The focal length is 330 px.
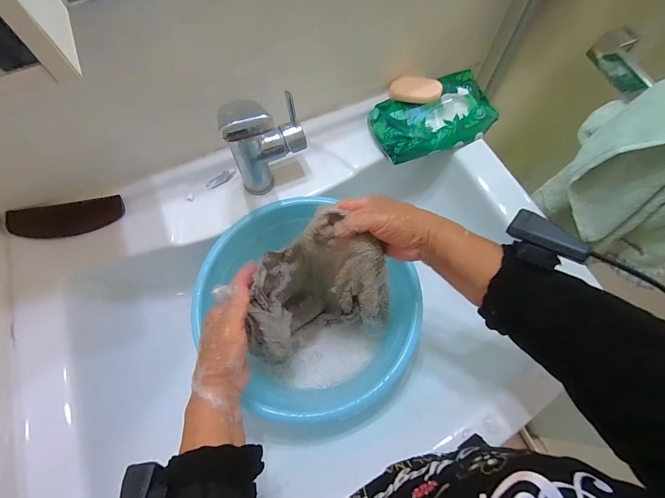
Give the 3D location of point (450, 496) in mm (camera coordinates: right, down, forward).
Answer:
(78, 162, 217)

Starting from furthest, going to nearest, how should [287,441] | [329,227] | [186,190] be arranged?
[186,190] → [287,441] → [329,227]

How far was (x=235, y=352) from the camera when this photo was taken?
34.3 centimetres

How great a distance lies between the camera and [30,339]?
1.428ft

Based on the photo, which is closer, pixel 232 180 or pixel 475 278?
pixel 475 278

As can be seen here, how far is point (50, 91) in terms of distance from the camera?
1.479 ft

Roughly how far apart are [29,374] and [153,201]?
0.280 m

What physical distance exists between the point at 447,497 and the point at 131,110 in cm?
61.6

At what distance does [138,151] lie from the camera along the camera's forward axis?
534 millimetres

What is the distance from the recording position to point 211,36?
0.512m

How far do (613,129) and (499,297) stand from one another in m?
0.271

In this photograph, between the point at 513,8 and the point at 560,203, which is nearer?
the point at 560,203

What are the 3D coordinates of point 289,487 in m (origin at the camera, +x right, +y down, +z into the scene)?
(-0.053, 0.295, 0.410)

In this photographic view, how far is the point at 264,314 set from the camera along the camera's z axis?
429mm

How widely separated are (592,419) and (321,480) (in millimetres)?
306

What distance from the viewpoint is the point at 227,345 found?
0.340 m

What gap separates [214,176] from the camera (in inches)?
22.27

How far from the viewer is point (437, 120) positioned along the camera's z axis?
551 millimetres

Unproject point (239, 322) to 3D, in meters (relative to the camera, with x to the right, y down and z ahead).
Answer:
(-0.100, 0.080, 0.357)

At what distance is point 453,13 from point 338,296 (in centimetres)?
53.0

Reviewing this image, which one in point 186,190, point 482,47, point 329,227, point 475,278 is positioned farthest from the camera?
point 482,47

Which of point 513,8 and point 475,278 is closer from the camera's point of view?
point 475,278

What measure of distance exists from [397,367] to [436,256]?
0.566 feet
